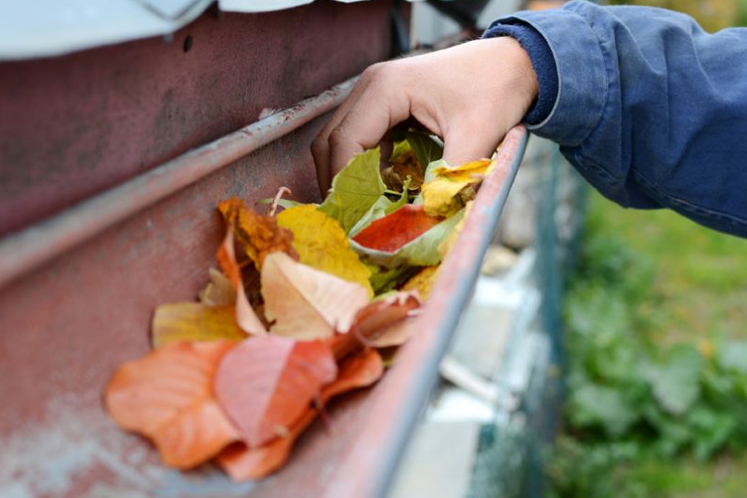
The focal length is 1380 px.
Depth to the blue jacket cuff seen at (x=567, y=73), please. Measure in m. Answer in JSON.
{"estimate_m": 0.852}
